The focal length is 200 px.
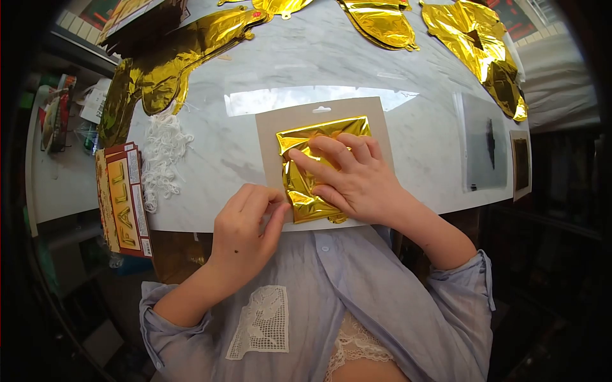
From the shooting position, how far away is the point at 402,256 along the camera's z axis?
0.752 meters

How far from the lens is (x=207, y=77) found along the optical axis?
0.842 ft

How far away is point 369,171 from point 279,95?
169 millimetres

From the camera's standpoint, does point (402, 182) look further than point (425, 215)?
Yes

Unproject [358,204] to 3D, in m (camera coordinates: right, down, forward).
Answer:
(0.064, 0.026, 0.250)

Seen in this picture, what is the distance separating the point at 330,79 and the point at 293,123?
9.1 cm

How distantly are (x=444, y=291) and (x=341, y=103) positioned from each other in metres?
0.354

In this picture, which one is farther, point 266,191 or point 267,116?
point 267,116

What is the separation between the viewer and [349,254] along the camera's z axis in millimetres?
290

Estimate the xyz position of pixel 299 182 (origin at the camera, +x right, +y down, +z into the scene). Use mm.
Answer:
(-14, -3, 274)

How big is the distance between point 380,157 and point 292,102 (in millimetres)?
148

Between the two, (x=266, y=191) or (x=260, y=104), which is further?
(x=260, y=104)

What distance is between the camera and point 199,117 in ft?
0.862

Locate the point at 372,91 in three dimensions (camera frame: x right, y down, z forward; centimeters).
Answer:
(10.0, -14.8, 27.5)

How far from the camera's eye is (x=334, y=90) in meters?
0.271

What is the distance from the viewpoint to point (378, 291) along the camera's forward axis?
21.3cm

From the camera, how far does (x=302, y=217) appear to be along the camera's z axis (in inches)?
10.92

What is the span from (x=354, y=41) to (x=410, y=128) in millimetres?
180

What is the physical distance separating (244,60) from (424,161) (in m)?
0.340

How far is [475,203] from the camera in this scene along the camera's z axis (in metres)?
0.308

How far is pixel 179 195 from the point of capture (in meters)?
0.273
